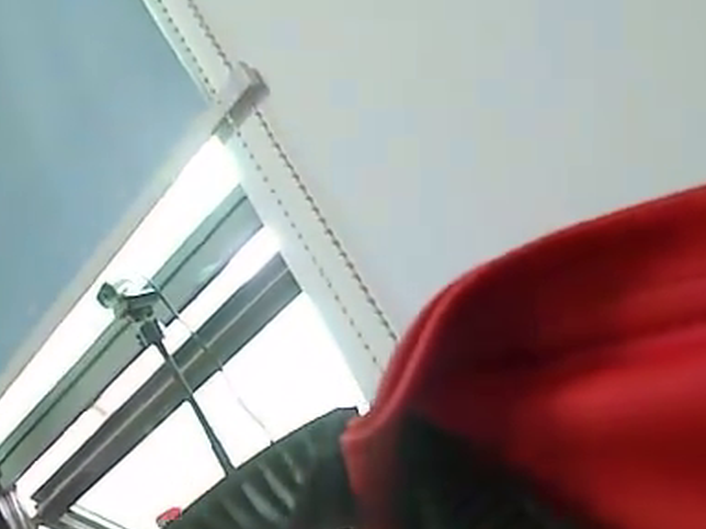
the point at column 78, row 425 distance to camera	141 centimetres
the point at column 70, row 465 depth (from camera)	144 centimetres
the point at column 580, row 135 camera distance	65 centimetres
